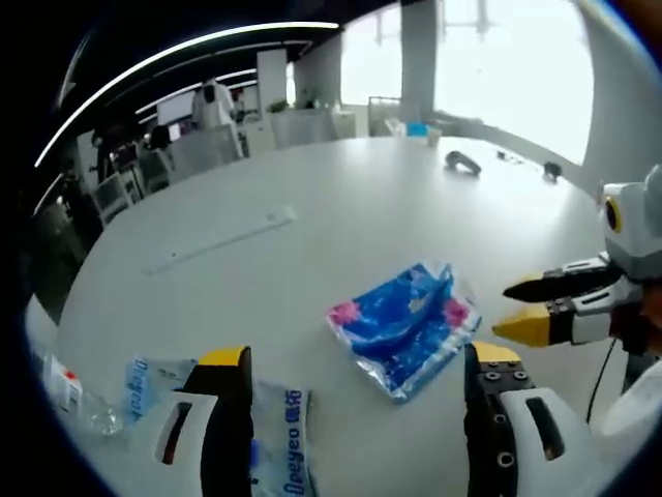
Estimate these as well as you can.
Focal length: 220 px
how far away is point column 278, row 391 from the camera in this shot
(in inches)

Roughly 5.8 in

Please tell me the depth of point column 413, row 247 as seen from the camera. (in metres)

Roughly 0.305 m

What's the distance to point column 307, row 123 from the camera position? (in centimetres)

Roughly 125.9 cm

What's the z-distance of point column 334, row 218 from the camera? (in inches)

Roughly 14.5 in

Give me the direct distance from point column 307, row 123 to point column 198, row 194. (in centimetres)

Roughly 102.9 cm

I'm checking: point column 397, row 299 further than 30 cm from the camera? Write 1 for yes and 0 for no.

0

